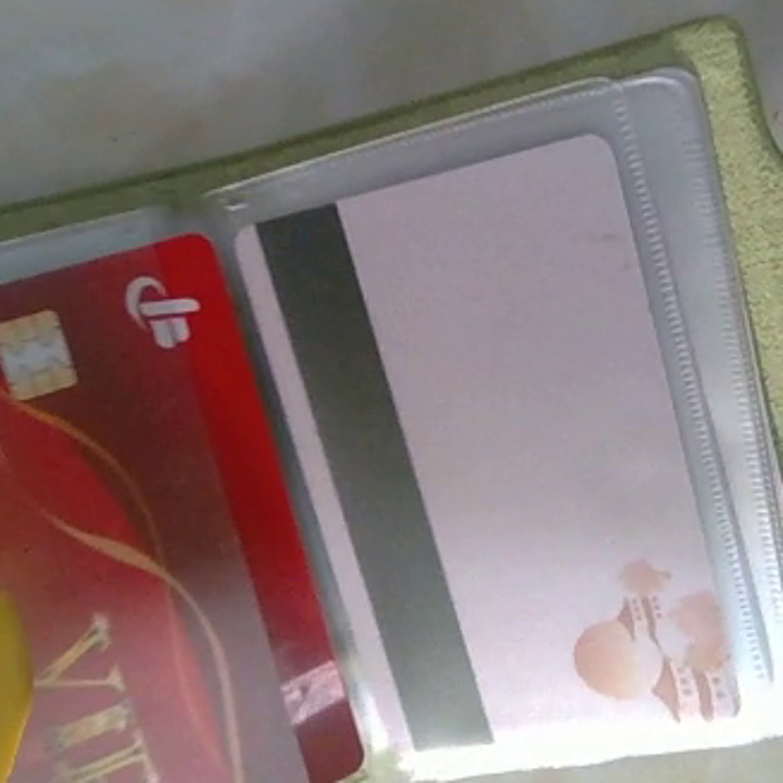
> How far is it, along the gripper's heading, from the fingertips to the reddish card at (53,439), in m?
Roughly 0.037 m
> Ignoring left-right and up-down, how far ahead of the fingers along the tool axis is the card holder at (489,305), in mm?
Roughly 45 mm
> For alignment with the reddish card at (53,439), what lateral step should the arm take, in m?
Left 0.049 m
